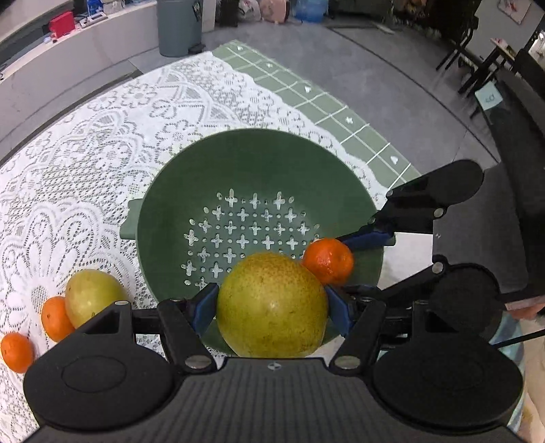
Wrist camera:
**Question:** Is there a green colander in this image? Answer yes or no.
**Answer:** yes

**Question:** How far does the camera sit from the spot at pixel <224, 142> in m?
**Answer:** 0.224 m

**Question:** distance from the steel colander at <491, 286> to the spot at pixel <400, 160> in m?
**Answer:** not in the image

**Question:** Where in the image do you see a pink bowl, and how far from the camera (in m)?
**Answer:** not found

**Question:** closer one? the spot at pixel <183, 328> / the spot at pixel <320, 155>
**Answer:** the spot at pixel <183, 328>

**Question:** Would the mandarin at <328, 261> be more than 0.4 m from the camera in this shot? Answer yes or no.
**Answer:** no

